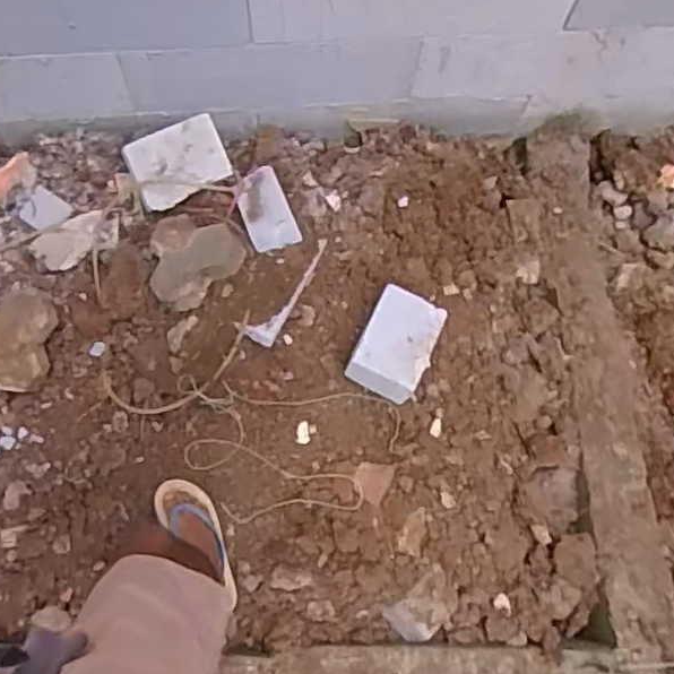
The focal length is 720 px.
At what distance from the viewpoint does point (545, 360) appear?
62.97 inches

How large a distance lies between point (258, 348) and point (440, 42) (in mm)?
703

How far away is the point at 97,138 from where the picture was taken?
5.217 feet

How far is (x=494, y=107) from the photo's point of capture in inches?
63.57

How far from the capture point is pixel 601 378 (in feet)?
5.220

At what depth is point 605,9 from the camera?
1360mm

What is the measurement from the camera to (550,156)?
5.779 feet

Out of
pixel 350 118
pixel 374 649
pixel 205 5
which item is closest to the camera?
pixel 205 5

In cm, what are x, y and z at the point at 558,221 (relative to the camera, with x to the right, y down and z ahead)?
(49.1, -26.3, 168.2)

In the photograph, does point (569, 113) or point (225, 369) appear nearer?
point (225, 369)

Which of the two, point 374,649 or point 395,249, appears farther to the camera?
point 395,249

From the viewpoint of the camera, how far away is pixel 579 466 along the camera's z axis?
154.5cm

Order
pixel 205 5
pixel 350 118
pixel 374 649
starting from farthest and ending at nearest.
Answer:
pixel 350 118 > pixel 374 649 > pixel 205 5

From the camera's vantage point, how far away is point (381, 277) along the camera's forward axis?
1.595 metres

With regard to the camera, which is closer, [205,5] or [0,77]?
[205,5]

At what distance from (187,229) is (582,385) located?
0.907 meters

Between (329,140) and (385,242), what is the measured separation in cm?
27.2

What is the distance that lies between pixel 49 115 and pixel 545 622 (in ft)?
4.884

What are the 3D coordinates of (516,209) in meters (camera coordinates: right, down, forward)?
(0.401, -0.291, 1.688)

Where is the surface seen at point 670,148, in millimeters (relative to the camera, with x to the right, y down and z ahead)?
(751, -431, 1726)

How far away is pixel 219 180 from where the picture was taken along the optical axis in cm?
151.8

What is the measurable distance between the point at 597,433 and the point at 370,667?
66.1 centimetres

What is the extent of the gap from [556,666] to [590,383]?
0.565 metres
